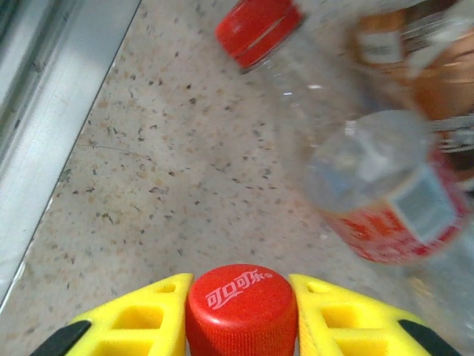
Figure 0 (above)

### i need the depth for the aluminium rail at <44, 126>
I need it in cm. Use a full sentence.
The estimated depth of the aluminium rail at <44, 126> from the camera is 12.3 cm.

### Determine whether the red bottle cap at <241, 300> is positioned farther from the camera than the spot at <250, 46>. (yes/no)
No

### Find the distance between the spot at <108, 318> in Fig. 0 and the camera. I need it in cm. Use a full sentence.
The depth of the spot at <108, 318> in Fig. 0 is 6.4 cm.

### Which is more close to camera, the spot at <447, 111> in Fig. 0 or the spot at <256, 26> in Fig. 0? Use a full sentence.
Of the spot at <256, 26> in Fig. 0 and the spot at <447, 111> in Fig. 0, the one nearer the lens is the spot at <256, 26> in Fig. 0.

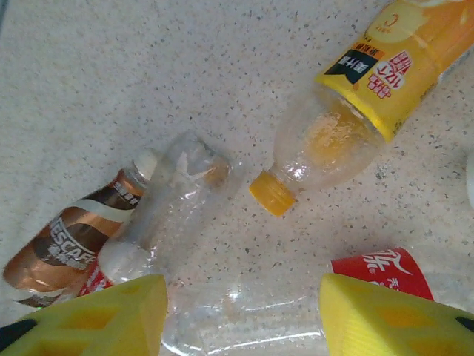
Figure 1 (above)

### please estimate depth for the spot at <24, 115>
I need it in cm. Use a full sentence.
The depth at the spot at <24, 115> is 33.1 cm.

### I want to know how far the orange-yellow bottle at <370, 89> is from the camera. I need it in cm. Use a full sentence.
The depth at the orange-yellow bottle at <370, 89> is 15.4 cm.

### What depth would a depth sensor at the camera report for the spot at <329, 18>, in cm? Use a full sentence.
Relative to the camera, the spot at <329, 18> sits at a depth of 22.4 cm.

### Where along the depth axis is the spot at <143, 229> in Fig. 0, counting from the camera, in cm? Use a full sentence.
The distance between the camera and the spot at <143, 229> in Fig. 0 comes out to 13.4 cm.

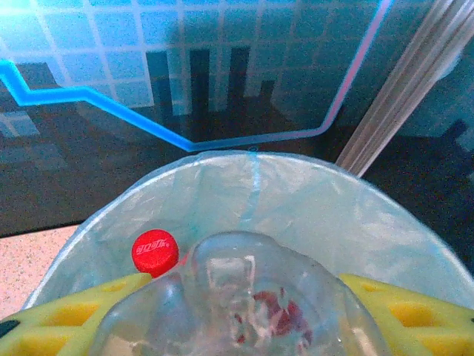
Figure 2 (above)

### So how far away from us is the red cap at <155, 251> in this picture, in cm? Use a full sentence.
Along the camera's viewing axis, the red cap at <155, 251> is 19.1 cm out.

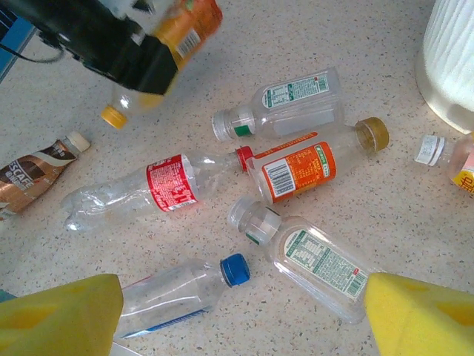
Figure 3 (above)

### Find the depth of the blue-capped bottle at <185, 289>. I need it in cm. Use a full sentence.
From where the picture was taken, the blue-capped bottle at <185, 289> is about 29.4 cm away.

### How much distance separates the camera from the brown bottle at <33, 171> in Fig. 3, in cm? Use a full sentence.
The brown bottle at <33, 171> in Fig. 3 sits 40.6 cm from the camera.

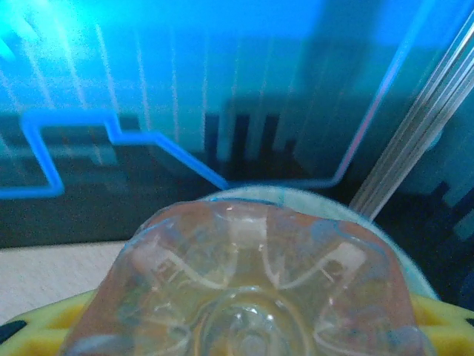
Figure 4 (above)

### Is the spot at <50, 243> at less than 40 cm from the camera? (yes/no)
No

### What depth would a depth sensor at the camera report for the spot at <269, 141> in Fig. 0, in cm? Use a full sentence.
Relative to the camera, the spot at <269, 141> in Fig. 0 sits at a depth of 15.2 cm.

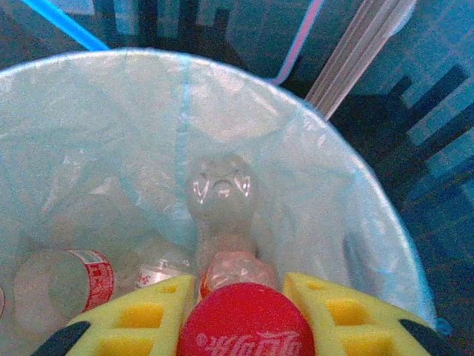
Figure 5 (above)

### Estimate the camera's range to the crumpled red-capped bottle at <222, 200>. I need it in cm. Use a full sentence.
The distance from the camera to the crumpled red-capped bottle at <222, 200> is 24.4 cm.

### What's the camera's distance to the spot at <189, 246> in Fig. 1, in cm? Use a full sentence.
Relative to the camera, the spot at <189, 246> in Fig. 1 sits at a depth of 25.3 cm.

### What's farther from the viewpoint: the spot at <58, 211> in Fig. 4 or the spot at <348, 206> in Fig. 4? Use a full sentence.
In terms of distance to the camera, between the spot at <58, 211> in Fig. 4 and the spot at <348, 206> in Fig. 4 the larger belongs to the spot at <348, 206> in Fig. 4.

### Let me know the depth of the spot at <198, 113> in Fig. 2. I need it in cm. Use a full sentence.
Seen from the camera, the spot at <198, 113> in Fig. 2 lies at a depth of 35.9 cm.

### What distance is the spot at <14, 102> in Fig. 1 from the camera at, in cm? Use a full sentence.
The camera sees the spot at <14, 102> in Fig. 1 at a depth of 33.8 cm.

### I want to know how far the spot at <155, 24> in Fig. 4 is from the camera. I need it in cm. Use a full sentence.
The spot at <155, 24> in Fig. 4 lies at roughly 30.4 cm from the camera.

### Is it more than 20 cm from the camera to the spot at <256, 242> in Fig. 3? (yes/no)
Yes

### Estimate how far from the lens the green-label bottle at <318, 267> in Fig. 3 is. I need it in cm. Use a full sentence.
Seen from the camera, the green-label bottle at <318, 267> in Fig. 3 lies at a depth of 26.3 cm.

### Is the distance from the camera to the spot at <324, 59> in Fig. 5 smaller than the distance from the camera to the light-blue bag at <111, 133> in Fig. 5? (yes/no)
No

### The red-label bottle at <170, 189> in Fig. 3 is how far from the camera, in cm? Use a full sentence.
The z-distance from the camera to the red-label bottle at <170, 189> in Fig. 3 is 33.7 cm.

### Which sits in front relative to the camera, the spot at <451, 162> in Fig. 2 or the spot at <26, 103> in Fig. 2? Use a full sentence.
Weighing the spot at <451, 162> in Fig. 2 against the spot at <26, 103> in Fig. 2 for camera distance, the nearer is the spot at <26, 103> in Fig. 2.

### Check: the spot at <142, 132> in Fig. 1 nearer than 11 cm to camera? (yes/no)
No

